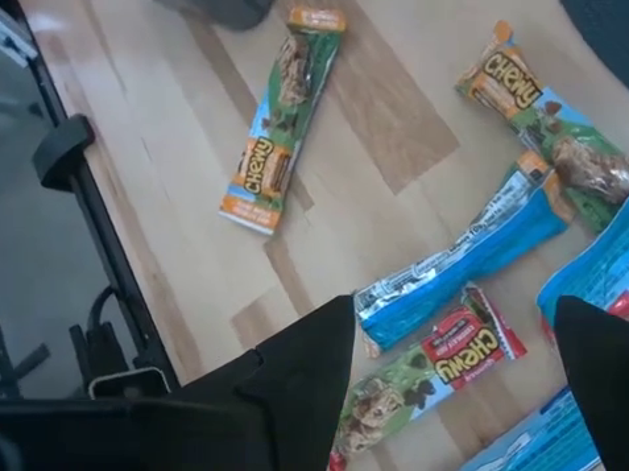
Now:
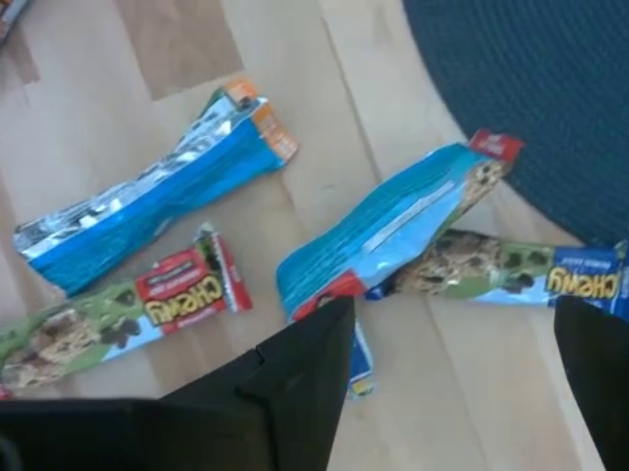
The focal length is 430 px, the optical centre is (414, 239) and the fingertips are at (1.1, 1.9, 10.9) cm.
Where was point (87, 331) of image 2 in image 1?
[393, 396]
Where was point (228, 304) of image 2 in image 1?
[505, 352]
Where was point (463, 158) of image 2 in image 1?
out of view
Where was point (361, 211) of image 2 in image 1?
[620, 230]
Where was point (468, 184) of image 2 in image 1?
out of view
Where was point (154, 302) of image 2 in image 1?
[442, 361]
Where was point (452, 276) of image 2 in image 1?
out of view
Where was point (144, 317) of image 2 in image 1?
[436, 376]
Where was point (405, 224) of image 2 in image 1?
out of view
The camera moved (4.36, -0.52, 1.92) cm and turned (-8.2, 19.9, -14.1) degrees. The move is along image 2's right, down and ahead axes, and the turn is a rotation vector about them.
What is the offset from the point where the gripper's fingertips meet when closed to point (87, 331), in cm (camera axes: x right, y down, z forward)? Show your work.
In image 1: (393, 396)
Lens distortion: small
Corrected for the turn = (393, 396) rotated by (8.2, -19.9, 14.1) degrees = (206, 311)
Parallax in x = 206 - 87 = 119 px
Pixels from centre = 206 - 414 = -208 px
Depth = (focal length * move right - pixels from centre * move ahead) / parallax = (430 * 4.36 - (-208) * 1.92) / 119 = (1874.8 - (-399.36)) / 119 = 2274.16 / 119 = 19.1 cm
Right of the camera ~ -14.7 cm
Down from the camera ~ 4.1 cm
From the fingertips = (right, down, depth) - fingertips = (-14.7, 4.1, 19.1) - (1.1, 1.9, 10.9) = (-15.8, 2.2, 8.2) cm
If I closed now, would that point be between the fingertips? no
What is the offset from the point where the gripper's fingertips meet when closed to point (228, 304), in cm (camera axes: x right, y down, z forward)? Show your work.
In image 1: (505, 352)
Lens distortion: small
Corrected for the turn = (505, 352) rotated by (8.2, -19.9, 14.1) degrees = (333, 288)
Parallax in x = 333 - 228 = 105 px
Pixels from centre = 333 - 414 = -81 px
Depth = (focal length * move right - pixels from centre * move ahead) / parallax = (430 * 4.36 - (-81) * 1.92) / 105 = (1874.8 - (-155.52)) / 105 = 2030.32 / 105 = 19.3 cm
Right of the camera = (x - centre x) * depth / focal length = (228 - 414) * 19.3 / 430 = -8.3 cm
Down from the camera = (y - centre y) * depth / focal length = (304 - 239) * 19.3 / 430 = 2.9 cm
From the fingertips = (right, down, depth) - fingertips = (-8.3, 2.9, 19.3) - (1.1, 1.9, 10.9) = (-9.4, 1.0, 8.4) cm
If I closed now, would that point be between the fingertips? no
